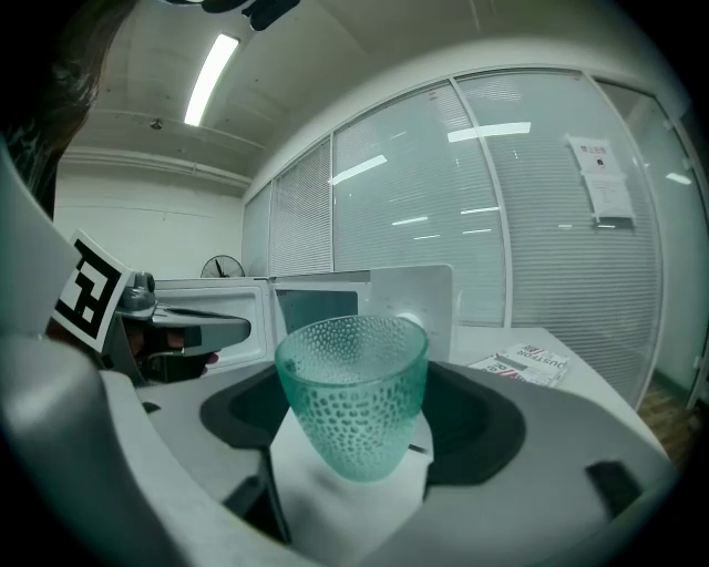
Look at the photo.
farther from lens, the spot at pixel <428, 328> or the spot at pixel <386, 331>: the spot at pixel <428, 328>
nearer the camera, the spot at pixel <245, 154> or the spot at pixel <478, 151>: the spot at pixel <478, 151>
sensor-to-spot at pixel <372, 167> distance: 101.2 centimetres
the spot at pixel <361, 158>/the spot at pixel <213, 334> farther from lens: the spot at pixel <361, 158>
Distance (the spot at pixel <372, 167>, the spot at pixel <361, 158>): 14.7 centimetres
